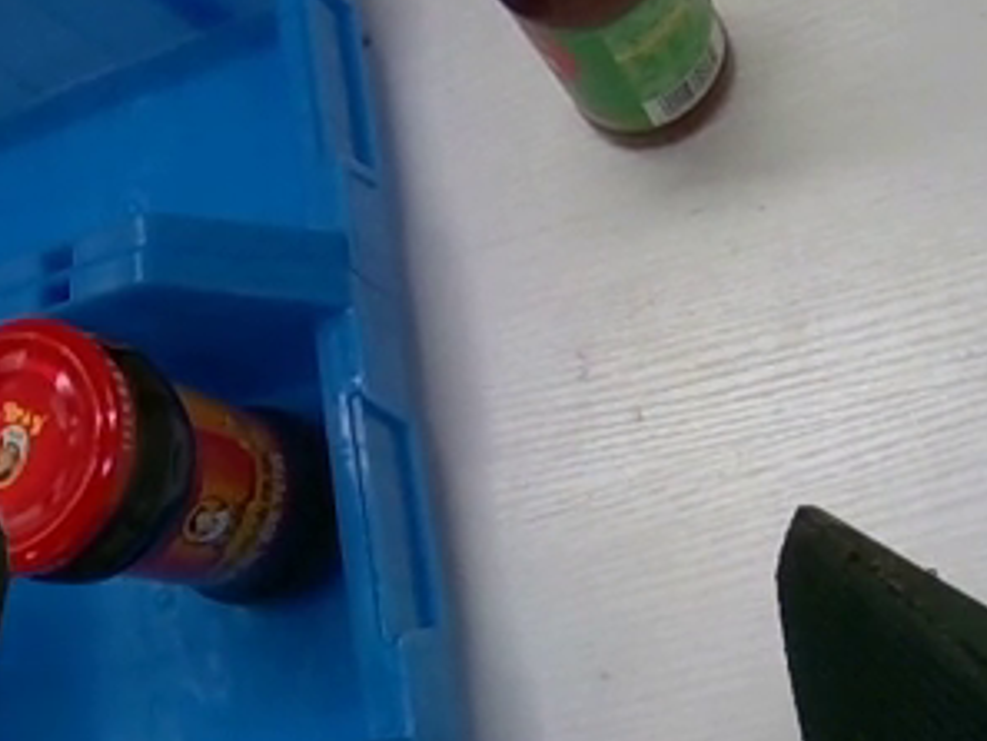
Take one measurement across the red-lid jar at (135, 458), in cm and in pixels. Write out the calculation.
Actual size ≈ 5.5 cm
Edges: (89, 581), (166, 379)
Size in pixels = √((166 - 89)² + (581 - 379)²) = 216 px
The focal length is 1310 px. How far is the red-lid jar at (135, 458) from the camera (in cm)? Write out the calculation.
Depth = focal length × actual size / size in pixels = 1310 × 5.5 / 216 = 33.4 cm
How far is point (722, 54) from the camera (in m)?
0.404
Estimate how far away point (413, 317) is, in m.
0.449
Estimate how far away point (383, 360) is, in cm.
40.3
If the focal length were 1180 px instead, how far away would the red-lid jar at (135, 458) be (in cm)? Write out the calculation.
Depth = focal length × actual size / size in pixels = 1180 × 5.5 / 216 = 30.0 cm
